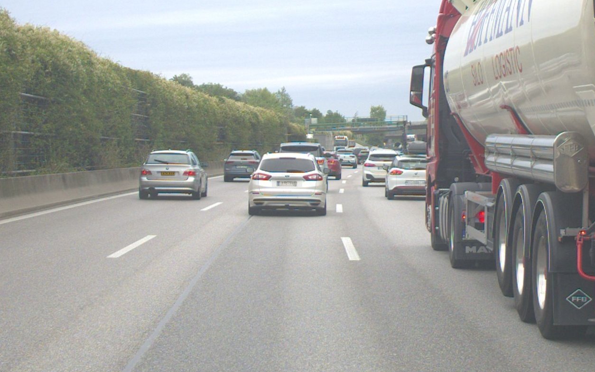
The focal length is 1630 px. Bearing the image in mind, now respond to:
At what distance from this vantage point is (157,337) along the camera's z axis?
13.3 m

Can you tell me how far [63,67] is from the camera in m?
44.3

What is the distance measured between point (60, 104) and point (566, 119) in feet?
109

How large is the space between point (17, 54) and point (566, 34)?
2652 centimetres

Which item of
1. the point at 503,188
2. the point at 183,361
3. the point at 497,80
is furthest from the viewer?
the point at 503,188

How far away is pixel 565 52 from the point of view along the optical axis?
12696mm

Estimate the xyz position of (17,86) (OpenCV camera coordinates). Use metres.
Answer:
(-6.73, -2.37, 39.09)

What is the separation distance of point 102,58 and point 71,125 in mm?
5924

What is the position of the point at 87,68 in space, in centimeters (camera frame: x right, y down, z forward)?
(-618, -343, 4782)

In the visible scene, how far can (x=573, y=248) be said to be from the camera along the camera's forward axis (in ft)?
40.5

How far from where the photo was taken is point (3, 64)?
35.9 metres

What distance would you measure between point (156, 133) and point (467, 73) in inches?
1848

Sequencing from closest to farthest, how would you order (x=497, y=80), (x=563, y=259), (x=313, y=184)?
(x=563, y=259), (x=497, y=80), (x=313, y=184)

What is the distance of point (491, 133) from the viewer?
2056 centimetres

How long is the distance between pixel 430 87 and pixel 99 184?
25050 mm

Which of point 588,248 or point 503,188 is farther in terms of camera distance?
point 503,188

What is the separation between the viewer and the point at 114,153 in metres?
55.1

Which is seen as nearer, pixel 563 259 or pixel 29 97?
pixel 563 259

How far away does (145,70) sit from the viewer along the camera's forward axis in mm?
66377

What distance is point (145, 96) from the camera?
209 feet

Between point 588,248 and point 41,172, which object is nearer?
point 588,248

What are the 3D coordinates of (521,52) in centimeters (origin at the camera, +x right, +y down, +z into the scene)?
(209, -123, 1514)

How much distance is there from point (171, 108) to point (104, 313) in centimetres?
5659
